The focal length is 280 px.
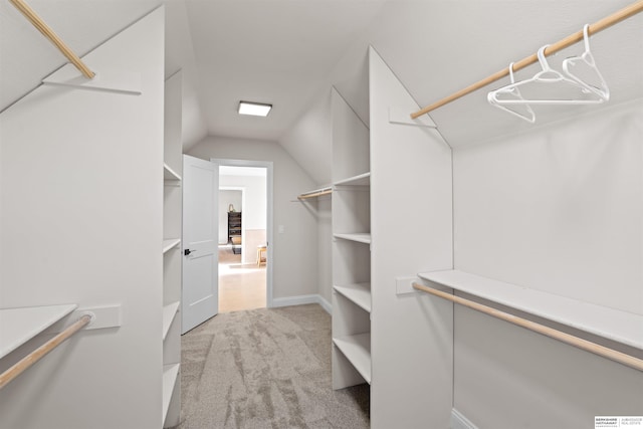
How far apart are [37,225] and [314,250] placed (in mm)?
3582

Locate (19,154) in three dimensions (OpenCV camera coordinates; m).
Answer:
(-1.26, -0.25, 1.15)

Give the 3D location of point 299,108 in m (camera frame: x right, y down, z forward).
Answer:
(-0.23, -1.15, 2.97)

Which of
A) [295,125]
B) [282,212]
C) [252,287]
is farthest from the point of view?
[252,287]

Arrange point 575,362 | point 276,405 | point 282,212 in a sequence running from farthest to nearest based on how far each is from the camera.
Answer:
point 282,212, point 276,405, point 575,362

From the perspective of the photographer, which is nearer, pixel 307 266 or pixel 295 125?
pixel 295 125

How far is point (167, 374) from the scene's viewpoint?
1.81 m

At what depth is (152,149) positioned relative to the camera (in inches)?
51.3

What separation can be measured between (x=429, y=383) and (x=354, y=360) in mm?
488

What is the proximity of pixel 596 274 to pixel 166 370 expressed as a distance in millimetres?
2405

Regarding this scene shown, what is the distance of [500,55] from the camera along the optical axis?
4.00ft

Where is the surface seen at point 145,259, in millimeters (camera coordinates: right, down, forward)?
(-822, 211, 1286)

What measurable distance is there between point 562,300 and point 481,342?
0.56 metres

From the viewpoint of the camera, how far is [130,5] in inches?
48.9

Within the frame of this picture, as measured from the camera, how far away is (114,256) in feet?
4.09

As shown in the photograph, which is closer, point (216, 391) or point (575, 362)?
point (575, 362)

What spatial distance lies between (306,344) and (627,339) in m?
2.65

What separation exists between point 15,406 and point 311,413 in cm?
157

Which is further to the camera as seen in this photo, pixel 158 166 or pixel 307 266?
pixel 307 266

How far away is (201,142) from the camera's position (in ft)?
12.9

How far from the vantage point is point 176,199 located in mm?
2072

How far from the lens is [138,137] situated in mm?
1285
